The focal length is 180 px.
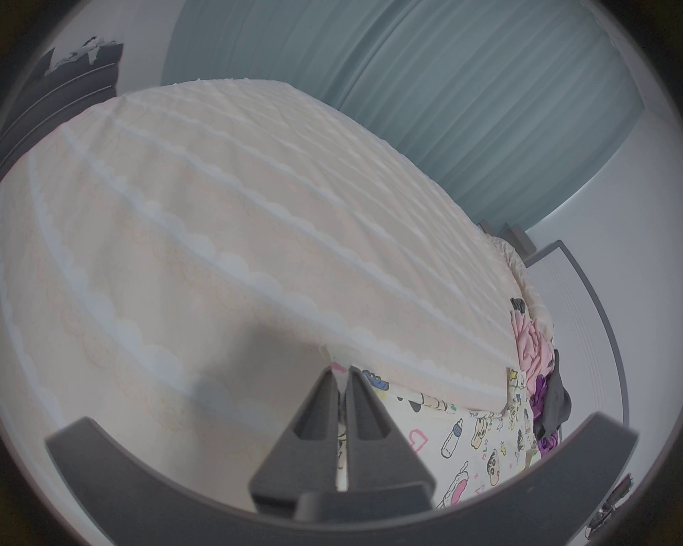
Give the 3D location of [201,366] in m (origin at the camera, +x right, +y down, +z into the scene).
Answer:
(-0.076, 0.051, 0.080)

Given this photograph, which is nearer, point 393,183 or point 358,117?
point 393,183

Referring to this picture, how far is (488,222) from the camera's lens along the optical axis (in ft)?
4.024

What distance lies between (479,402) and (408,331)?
0.537 feet

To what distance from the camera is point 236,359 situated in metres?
0.092

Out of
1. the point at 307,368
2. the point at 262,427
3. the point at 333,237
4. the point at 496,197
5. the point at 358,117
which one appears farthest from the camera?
the point at 496,197

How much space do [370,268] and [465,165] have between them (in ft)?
4.304

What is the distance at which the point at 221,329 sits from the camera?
9.6 centimetres

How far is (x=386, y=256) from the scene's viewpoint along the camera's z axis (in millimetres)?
222

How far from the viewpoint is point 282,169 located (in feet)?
0.686

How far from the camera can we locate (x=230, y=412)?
2.94 inches

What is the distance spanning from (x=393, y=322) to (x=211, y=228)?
0.178m

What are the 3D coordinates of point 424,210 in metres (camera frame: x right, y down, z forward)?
(0.208, -0.156, 0.423)

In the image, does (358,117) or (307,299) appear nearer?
(307,299)

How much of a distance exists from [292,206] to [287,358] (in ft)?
0.475

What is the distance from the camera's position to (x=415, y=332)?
180mm

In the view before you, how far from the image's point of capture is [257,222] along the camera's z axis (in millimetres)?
150

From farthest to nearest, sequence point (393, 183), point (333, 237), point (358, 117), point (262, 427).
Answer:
1. point (358, 117)
2. point (393, 183)
3. point (333, 237)
4. point (262, 427)

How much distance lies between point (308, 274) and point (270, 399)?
94mm

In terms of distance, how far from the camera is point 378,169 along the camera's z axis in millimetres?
406

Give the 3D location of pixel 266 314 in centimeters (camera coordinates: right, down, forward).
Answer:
(-4.9, 2.8, 11.6)

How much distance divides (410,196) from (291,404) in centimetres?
47.4

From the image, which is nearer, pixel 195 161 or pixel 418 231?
pixel 195 161
